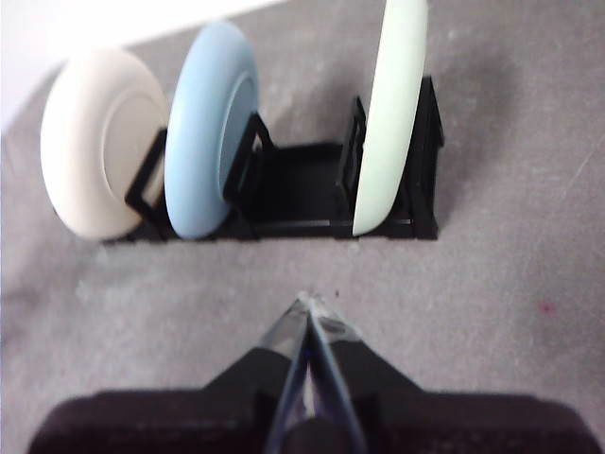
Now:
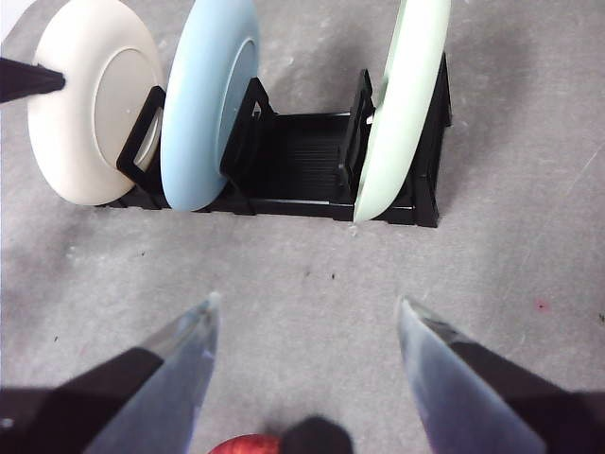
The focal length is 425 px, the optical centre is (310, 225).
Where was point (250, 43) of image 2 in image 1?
[249, 80]
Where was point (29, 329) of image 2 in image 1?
[36, 367]
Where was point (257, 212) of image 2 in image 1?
[260, 236]
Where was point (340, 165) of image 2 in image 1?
[337, 183]
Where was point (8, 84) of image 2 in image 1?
moved
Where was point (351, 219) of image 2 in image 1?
[351, 236]
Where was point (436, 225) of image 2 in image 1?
[436, 238]
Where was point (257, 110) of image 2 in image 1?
[258, 142]
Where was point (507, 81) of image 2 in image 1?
[494, 102]
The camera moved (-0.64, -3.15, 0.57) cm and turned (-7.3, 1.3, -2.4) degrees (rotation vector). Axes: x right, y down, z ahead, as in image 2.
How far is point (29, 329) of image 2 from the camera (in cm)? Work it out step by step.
In image 1: (36, 367)
Lens distortion: small
Without the rotation = (36, 367) rotated by (7.3, -1.3, 2.4) degrees = (27, 299)
Shift in y = 299 − 329 = -30 px
Pixels from centre = 299 − 225 = 74 px
Depth = (focal length × move down − pixels from centre × move ahead) / shift = (425 × (-3.15) − 74 × 0.57) / (-30) = (-1338.75 − 42.18) / (-30) = -1380.93 / (-30) = 46.0 cm
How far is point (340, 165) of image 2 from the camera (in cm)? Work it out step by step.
In image 1: (337, 183)
Lens distortion: small
Without the rotation = (337, 183) rotated by (7.3, -1.3, 2.4) degrees = (331, 128)
Shift in y = 128 − 165 = -37 px
Pixels from centre = 128 − 225 = -97 px
Depth = (focal length × move down − pixels from centre × move ahead) / shift = (425 × (-3.15) − (-97) × 0.57) / (-37) = (-1338.75 − (-55.29)) / (-37) = -1283.46 / (-37) = 34.7 cm
